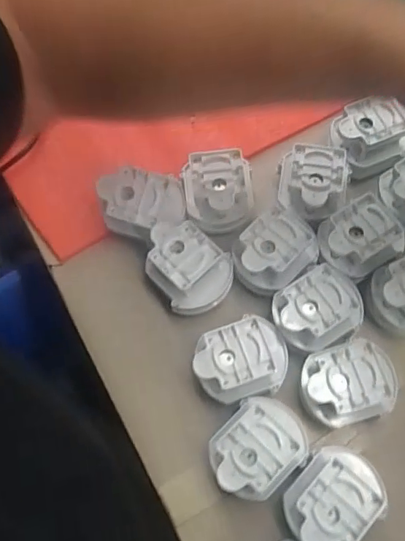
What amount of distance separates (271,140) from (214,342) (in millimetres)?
215

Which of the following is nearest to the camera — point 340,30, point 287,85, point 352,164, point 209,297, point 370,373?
point 340,30

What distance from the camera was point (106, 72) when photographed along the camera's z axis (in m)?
0.298

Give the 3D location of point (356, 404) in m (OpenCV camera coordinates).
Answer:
(0.107, 0.093, 0.323)

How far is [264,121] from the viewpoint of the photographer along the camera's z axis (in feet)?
1.504

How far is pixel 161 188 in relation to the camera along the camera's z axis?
15.68 inches

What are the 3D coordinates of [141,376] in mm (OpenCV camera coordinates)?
(-51, 91, 405)

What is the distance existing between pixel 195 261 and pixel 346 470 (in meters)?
0.185

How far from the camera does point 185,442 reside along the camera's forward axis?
37.2cm

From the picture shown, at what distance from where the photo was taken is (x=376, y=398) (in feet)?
1.064

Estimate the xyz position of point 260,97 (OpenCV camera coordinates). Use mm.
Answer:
(35, -102, 297)

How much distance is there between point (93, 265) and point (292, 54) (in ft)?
0.807

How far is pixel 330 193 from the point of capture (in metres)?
0.391

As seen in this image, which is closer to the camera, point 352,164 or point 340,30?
point 340,30

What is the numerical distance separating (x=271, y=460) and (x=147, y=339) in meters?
0.154

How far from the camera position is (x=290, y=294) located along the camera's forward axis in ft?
1.172

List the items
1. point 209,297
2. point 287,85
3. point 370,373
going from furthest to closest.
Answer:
1. point 209,297
2. point 370,373
3. point 287,85

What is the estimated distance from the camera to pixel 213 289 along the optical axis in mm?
387

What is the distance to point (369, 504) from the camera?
29.7cm

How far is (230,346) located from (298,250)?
9.3cm

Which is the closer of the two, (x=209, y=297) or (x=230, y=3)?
(x=230, y=3)

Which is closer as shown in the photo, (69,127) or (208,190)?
(208,190)

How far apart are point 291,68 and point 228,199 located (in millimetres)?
138
